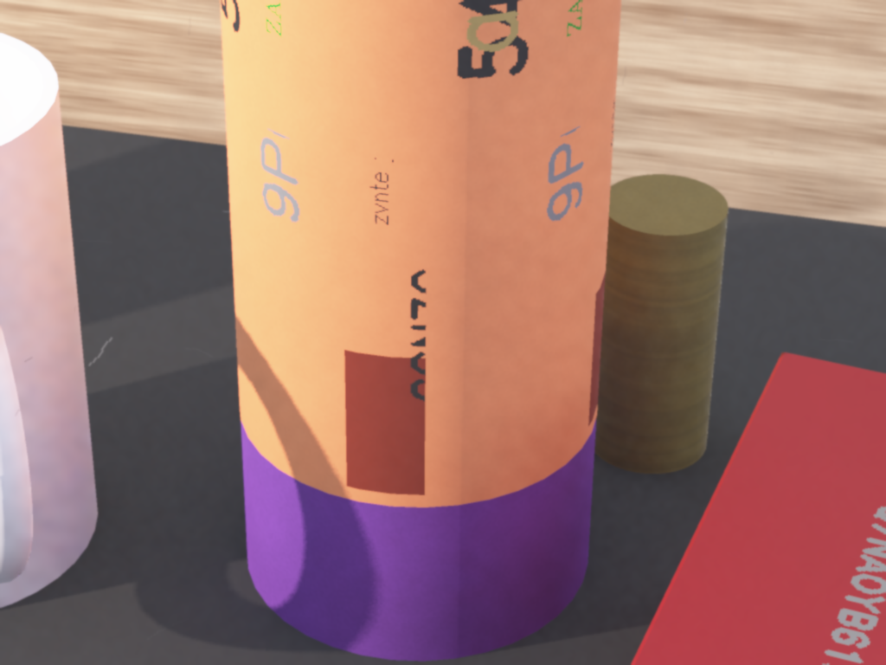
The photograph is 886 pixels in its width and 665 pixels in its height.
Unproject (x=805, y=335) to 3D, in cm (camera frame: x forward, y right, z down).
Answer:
(56.2, 9.4, 0.1)

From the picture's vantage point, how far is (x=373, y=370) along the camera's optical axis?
41.5cm

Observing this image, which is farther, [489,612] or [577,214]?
[489,612]

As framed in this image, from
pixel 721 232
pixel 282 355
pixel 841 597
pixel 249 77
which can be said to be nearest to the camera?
pixel 841 597

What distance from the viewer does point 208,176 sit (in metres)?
0.63

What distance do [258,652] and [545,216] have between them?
11.7cm

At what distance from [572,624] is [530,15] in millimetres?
144

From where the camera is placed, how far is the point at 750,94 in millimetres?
868

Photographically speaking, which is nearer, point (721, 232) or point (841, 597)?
point (841, 597)

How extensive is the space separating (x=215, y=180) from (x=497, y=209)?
243mm

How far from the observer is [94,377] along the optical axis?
0.54m

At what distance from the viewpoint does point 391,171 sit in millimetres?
391

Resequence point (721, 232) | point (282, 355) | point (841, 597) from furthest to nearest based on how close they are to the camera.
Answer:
point (721, 232)
point (282, 355)
point (841, 597)

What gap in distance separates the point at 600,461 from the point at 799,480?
0.12m

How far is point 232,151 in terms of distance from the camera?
0.42 meters

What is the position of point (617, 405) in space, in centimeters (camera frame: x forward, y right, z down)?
(50.3, 4.0, 1.7)

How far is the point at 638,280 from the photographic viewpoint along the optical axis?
1.584ft

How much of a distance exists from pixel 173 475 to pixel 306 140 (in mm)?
137

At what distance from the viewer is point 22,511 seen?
0.41 m

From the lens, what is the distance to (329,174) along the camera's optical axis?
1.298 feet

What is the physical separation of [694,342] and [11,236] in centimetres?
15.8

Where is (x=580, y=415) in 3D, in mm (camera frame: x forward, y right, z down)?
(443, 28, 17)

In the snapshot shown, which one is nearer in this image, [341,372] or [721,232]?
[341,372]
